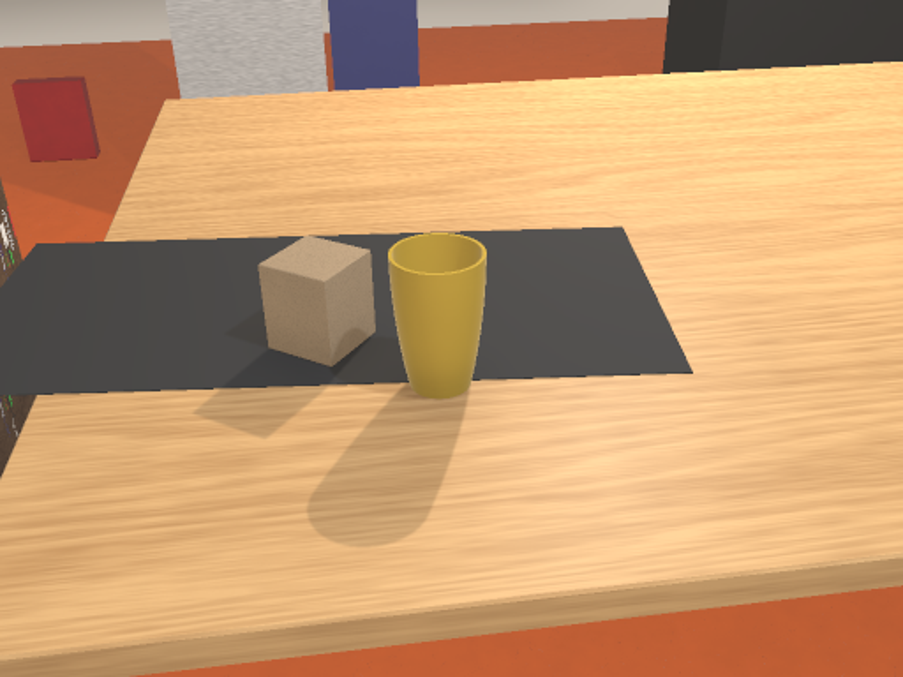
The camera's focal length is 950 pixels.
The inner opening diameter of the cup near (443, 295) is 68 millimetres.
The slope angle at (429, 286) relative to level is 89°.
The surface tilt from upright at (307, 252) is 90°.
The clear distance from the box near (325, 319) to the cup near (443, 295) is 55 millimetres.
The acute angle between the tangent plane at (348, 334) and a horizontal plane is 90°.
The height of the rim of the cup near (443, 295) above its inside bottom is 112 millimetres.
